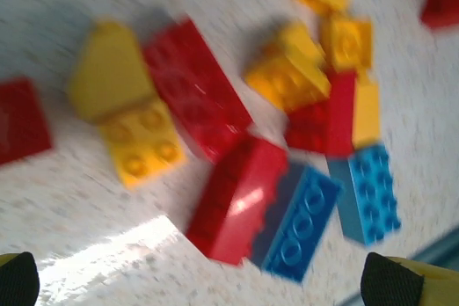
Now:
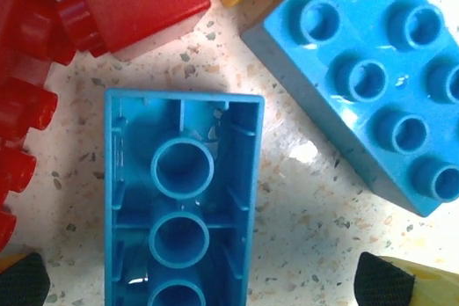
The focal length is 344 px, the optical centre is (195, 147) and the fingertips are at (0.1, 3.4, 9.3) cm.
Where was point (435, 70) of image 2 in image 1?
[385, 198]
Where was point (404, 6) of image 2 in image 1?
[383, 174]
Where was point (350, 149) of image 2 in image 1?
[349, 222]
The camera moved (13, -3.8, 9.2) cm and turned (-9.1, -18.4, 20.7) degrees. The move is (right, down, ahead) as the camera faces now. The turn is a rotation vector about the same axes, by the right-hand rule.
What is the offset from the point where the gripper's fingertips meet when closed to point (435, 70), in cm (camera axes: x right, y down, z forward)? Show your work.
Same point in image 1: (385, 198)
Lens distortion: small
Without the rotation = (385, 198) rotated by (9.1, 18.4, -20.7) degrees = (565, 35)
Disparity in x = 565 - 435 = 130 px
Pixels from centre = 565 - 195 = 370 px
Depth = (focal length * move right - pixels from centre * move ahead) / disparity = (344 * 13 - 370 * 9.2) / 130 = (4472 - 3404) / 130 = 1068 / 130 = 8.2 cm
Right of the camera = (x - centre x) * depth / focal length = (435 - 195) * 8.2 / 344 = 5.7 cm
Down from the camera = (y - centre y) * depth / focal length = (70 - 147) * 8.2 / 344 = -1.8 cm
Offset = (right, down, depth) - fingertips = (5.7, -1.8, 8.2) - (0.1, 3.4, 9.3) = (5.6, -5.2, -1.1) cm
If I closed now, would that point be between the fingertips? no
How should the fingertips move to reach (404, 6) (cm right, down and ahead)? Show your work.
Same point in image 1: (383, 174)
Lens distortion: small
Without the rotation = (383, 174) rotated by (9.1, 18.4, -20.7) degrees = (553, 6)
Disparity in x = 553 - 404 = 149 px
Pixels from centre = 553 - 195 = 358 px
Depth = (focal length * move right - pixels from centre * move ahead) / disparity = (344 * 13 - 358 * 9.2) / 149 = (4472 - 3293.6) / 149 = 1178.4 / 149 = 7.9 cm
Right of the camera = (x - centre x) * depth / focal length = (404 - 195) * 7.9 / 344 = 4.8 cm
Down from the camera = (y - centre y) * depth / focal length = (6 - 147) * 7.9 / 344 = -3.2 cm
Offset = (right, down, depth) - fingertips = (4.8, -3.2, 7.9) - (0.1, 3.4, 9.3) = (4.7, -6.6, -1.4) cm
If I closed now, would that point be between the fingertips? no
